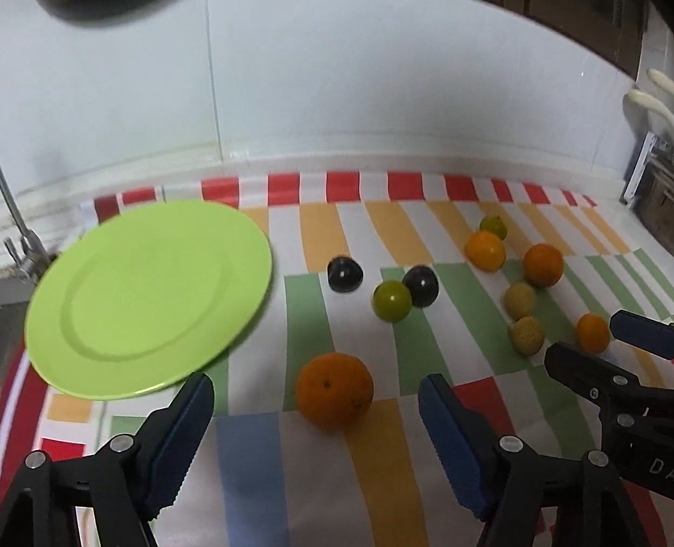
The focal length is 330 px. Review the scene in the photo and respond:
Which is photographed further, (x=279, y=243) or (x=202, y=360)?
(x=279, y=243)

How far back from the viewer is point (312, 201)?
0.35m

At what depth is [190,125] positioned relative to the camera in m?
0.30

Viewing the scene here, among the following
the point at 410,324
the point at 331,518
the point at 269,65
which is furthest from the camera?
the point at 269,65

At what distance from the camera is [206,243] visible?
10.84 inches

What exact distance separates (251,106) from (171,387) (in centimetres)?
27.8

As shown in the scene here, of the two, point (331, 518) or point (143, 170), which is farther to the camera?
point (143, 170)

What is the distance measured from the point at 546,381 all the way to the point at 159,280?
0.31 m

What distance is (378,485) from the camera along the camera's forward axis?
14.6 centimetres

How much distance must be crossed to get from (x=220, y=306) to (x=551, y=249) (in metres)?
0.28

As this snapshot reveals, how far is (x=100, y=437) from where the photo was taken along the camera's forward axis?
145 mm

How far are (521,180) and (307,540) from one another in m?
0.48

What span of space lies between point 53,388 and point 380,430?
229mm

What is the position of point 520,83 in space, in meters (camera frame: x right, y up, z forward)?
(0.241, 0.248, 0.329)

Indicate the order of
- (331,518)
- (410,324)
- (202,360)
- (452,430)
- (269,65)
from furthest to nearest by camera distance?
(269,65)
(410,324)
(202,360)
(331,518)
(452,430)

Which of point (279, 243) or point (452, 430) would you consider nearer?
point (452, 430)

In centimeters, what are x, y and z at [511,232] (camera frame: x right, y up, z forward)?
(19.6, 4.8, 33.5)

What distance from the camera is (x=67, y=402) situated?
0.516 ft

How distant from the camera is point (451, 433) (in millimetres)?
82

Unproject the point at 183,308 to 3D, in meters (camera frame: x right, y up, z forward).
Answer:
(-0.111, -0.025, 0.222)

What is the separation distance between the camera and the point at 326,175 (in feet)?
1.17

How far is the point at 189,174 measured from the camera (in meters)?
0.32

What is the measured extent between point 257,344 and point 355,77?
28.2cm
